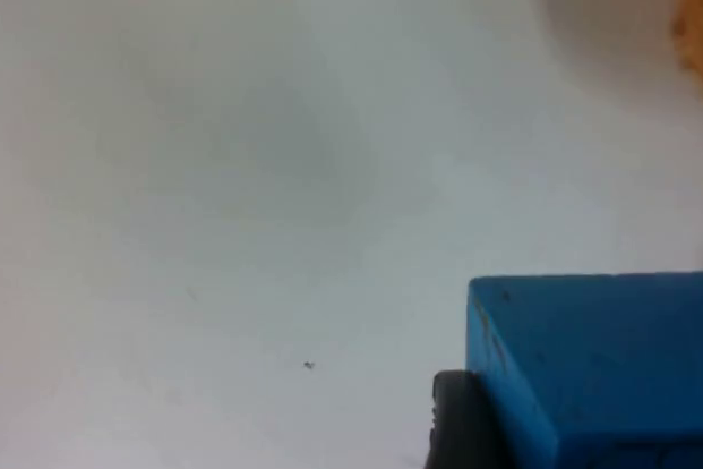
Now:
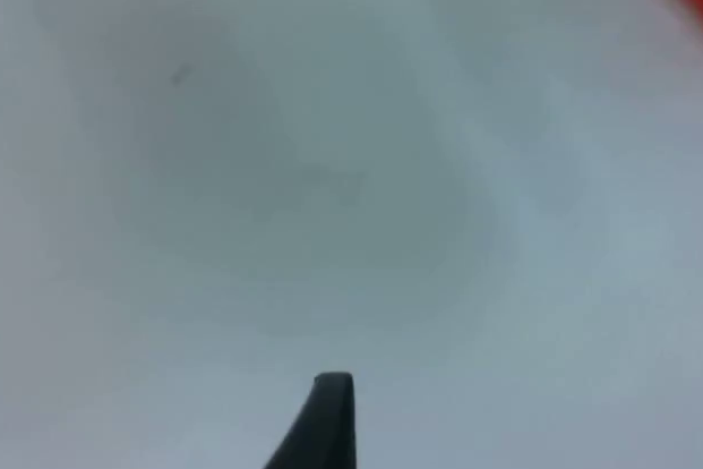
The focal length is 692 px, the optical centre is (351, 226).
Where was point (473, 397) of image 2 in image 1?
out of view
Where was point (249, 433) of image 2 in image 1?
out of view
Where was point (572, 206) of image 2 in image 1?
out of view
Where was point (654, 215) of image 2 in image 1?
out of view
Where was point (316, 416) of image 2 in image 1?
on the gripper
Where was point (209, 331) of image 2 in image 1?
out of view
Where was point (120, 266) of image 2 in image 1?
out of view
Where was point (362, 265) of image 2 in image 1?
out of view
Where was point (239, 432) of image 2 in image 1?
out of view
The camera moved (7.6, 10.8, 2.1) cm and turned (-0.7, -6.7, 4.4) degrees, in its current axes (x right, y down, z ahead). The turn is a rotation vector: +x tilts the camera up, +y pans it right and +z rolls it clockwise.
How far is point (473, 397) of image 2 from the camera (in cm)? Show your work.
Same point in image 1: out of view, so can't triangulate
Estimated depth ≈ 26.6 cm
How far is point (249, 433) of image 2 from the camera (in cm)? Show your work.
Same point in image 1: out of view, so can't triangulate
Estimated depth ≈ 26.7 cm
